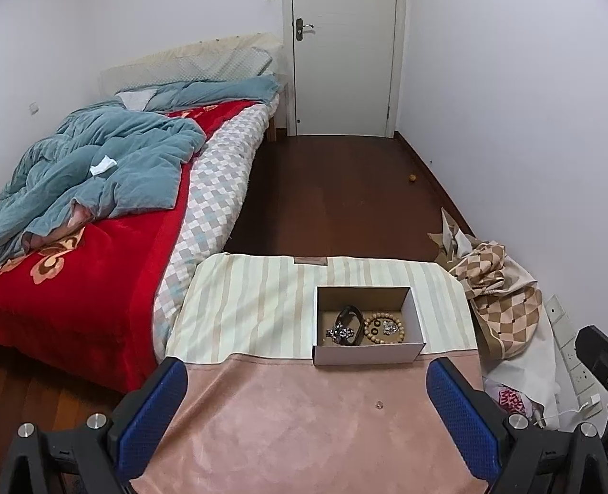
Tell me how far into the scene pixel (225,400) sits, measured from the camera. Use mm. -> Roughly 409 millimeters from the viewpoint.
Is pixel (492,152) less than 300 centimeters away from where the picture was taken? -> yep
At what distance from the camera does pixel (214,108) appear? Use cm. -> Pixel (214,108) sits about 154.2 centimeters away.
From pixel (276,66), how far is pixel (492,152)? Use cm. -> That's roughly 158.5 centimeters.
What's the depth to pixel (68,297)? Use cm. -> About 49.9 centimeters.
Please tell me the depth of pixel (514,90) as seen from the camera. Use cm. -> Looks like 82.1 centimeters.
